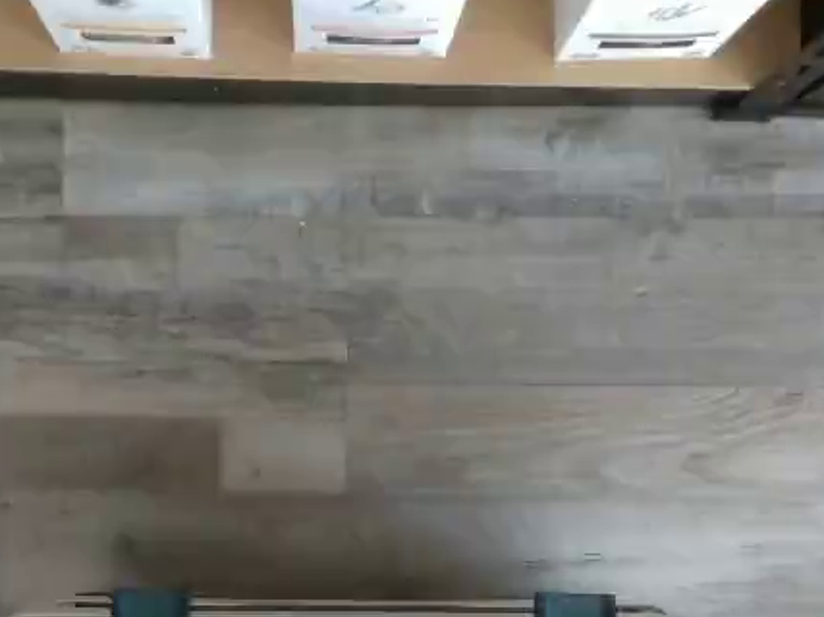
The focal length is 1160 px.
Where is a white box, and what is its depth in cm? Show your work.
Pixel: (622, 8)
Opposite edges: (554, 10), (757, 10)
Size in the image = 757 - 554 = 203 px
Physical size ≈ 14.7 cm
Distance from the camera = focal length * physical size / size in the image = 1160 * 14.7 / 203 = 84.0 cm
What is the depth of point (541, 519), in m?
0.990
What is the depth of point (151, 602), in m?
0.640
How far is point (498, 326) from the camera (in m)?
0.993
